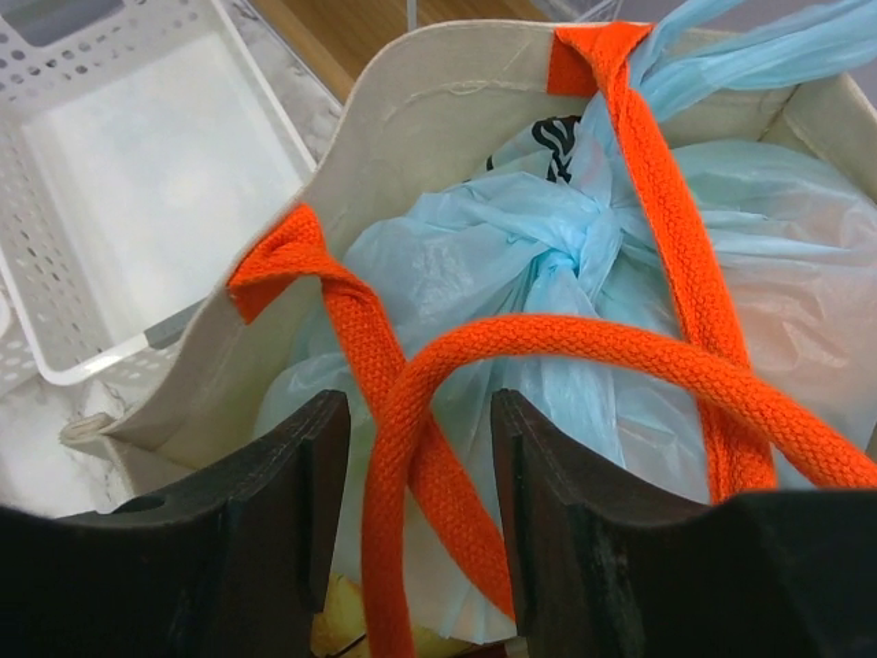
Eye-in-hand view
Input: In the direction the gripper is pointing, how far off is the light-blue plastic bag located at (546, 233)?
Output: 2.1 in
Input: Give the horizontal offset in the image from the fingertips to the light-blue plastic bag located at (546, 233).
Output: 1.6 in to the right
